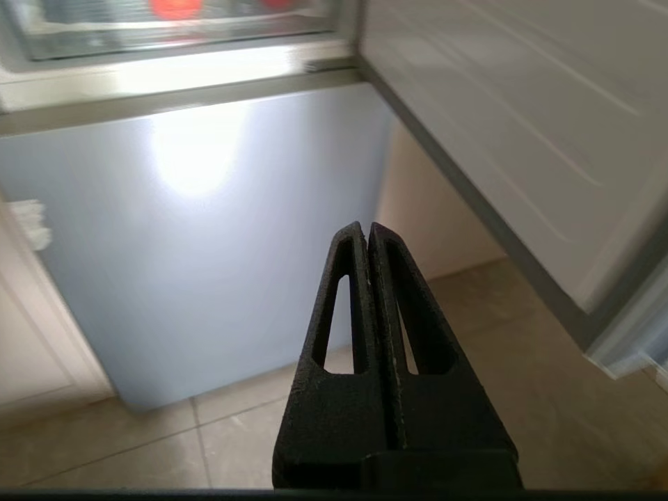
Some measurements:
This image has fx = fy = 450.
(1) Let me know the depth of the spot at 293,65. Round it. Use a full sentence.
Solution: From where the picture was taken, the spot at 293,65 is about 29 inches away.
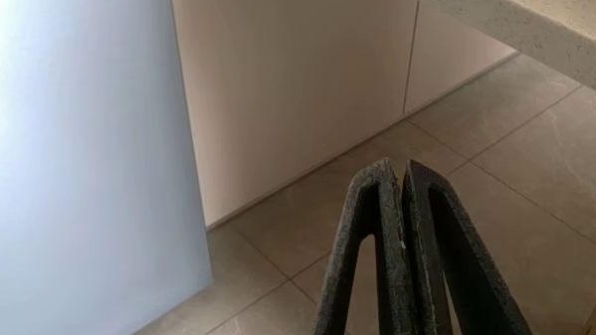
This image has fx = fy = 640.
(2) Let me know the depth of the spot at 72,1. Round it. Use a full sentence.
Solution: From where the picture was taken, the spot at 72,1 is about 34 inches away.
